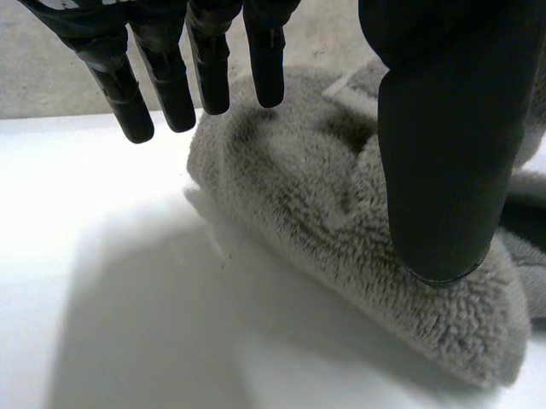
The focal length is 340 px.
the point at [43, 38] camera range (cm) = 54.3
deeper object, the point at [317, 21] vs the point at [141, 64] = point at [317, 21]
the point at [20, 131] z distance from camera (cm) = 50.3
sensor-to-point at [11, 100] distance (cm) = 55.4
point-to-point distance the point at [62, 121]–the point at [141, 64] (cm) = 17.3
the point at [51, 80] depth from viewpoint (cm) = 56.8
measured depth of the point at [62, 121] (cm) = 56.0
Euclidean the point at [20, 131]–the point at [11, 100] (cm) = 9.9
